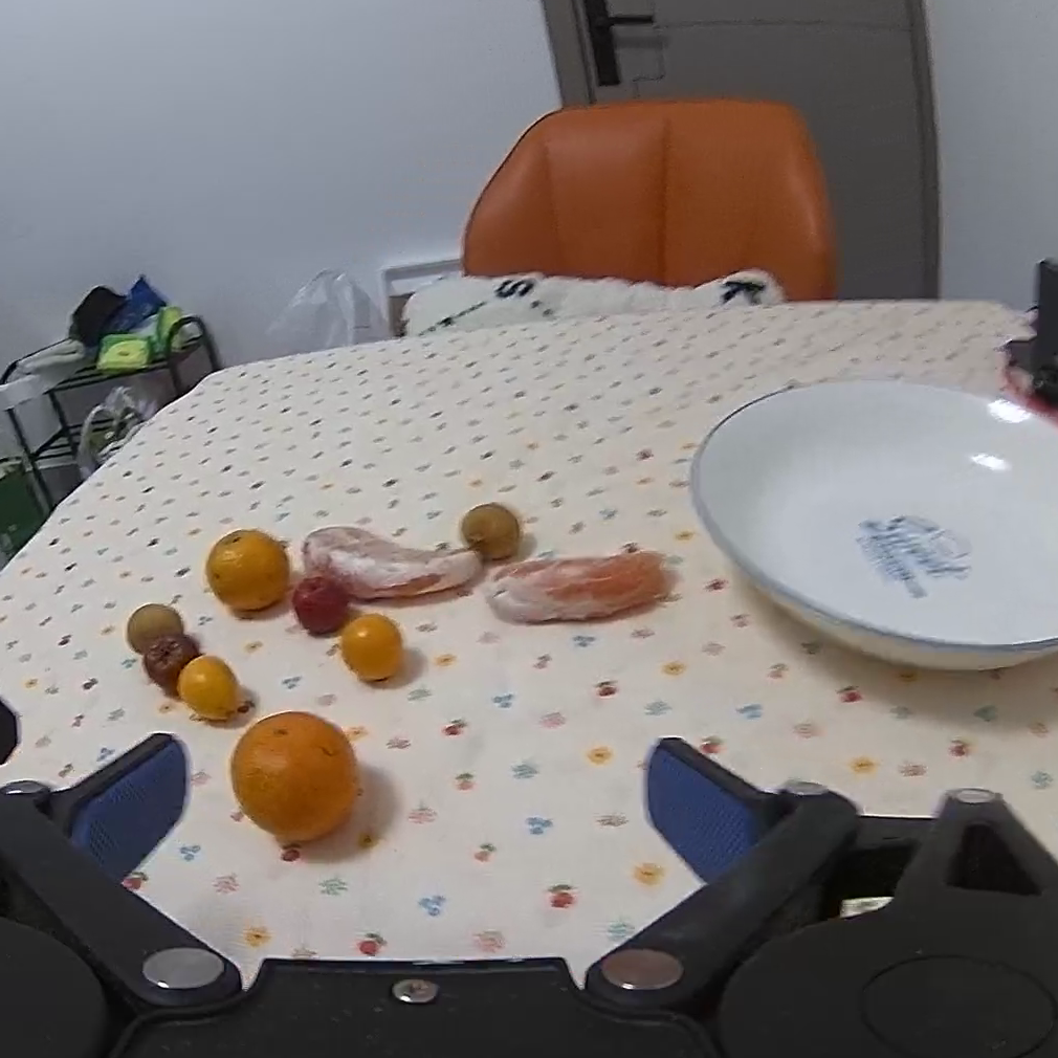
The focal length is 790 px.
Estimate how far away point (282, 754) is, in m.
0.231
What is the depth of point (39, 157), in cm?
177.7
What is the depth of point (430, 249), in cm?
177.7
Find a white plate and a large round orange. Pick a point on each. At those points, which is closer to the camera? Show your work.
White plate: pixel (942, 529), depth: about 28.9 cm
Large round orange: pixel (289, 765), depth: about 22.8 cm
Depths: 22.8 < 28.9
Closer: large round orange
